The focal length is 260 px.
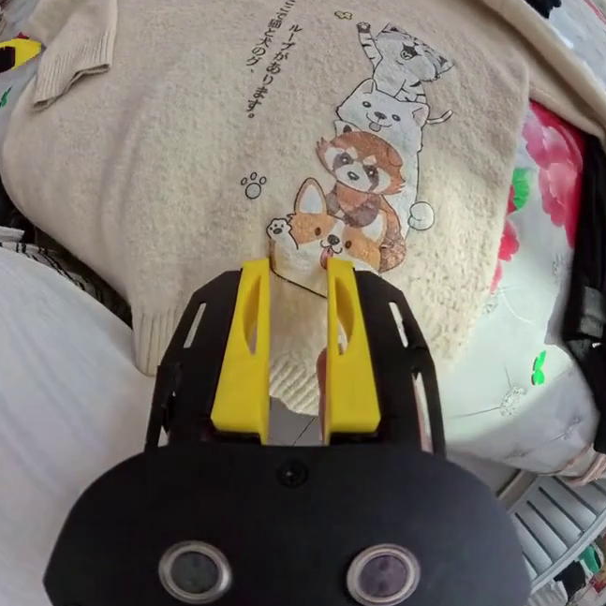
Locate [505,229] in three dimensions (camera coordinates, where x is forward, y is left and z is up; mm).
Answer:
(194, -187, 61)

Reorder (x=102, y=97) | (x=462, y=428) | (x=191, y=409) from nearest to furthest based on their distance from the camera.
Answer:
(x=191, y=409) < (x=102, y=97) < (x=462, y=428)

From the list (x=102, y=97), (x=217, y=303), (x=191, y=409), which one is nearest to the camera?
(x=191, y=409)

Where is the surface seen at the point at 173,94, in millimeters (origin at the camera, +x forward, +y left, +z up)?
(148, 100, 161)

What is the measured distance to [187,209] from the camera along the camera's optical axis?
0.16m

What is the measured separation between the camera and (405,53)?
15.5 cm

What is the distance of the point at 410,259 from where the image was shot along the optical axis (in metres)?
0.18

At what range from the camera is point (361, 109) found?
0.16 metres

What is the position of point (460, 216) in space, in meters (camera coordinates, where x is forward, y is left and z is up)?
(0.178, -0.124, 0.064)

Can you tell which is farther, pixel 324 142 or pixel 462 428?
pixel 462 428

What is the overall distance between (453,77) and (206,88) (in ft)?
0.72

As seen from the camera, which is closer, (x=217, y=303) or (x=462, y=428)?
(x=217, y=303)

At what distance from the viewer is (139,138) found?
0.15m

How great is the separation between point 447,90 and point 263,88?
0.525ft

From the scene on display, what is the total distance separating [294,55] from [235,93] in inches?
2.43

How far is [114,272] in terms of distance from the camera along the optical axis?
0.17m

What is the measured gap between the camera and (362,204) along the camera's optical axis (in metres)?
0.17

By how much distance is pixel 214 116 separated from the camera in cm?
15.4

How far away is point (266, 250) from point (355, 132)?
4.36 inches

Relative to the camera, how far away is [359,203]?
0.17 meters

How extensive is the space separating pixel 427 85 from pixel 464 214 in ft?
0.38

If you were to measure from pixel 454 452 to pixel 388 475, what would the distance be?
0.26 metres
